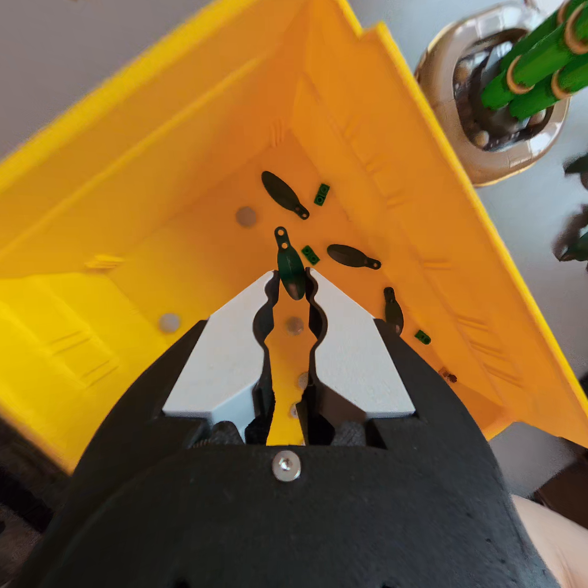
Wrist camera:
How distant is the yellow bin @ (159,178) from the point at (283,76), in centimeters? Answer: 8.8 cm
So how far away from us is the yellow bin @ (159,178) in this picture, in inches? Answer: 5.5 in
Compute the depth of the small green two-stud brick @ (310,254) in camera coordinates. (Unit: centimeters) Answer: 20.1 cm
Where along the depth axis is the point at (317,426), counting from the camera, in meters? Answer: 0.196 m
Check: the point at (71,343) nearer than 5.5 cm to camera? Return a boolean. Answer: False
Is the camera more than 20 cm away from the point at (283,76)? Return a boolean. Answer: False
